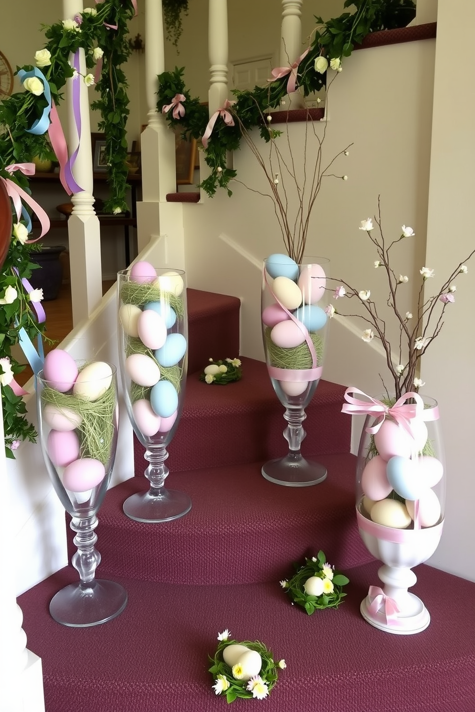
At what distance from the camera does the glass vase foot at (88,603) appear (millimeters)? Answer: 1847 millimeters
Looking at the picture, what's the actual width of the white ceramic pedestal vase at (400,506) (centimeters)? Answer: 15.9 centimeters
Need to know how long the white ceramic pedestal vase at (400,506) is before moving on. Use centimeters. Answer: 44.3 centimeters
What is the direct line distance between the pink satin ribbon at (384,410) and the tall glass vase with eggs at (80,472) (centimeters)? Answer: 57.0 centimeters
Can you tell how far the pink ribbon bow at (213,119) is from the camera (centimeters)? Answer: 241.5 centimeters
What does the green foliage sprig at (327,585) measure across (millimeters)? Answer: 136 millimeters
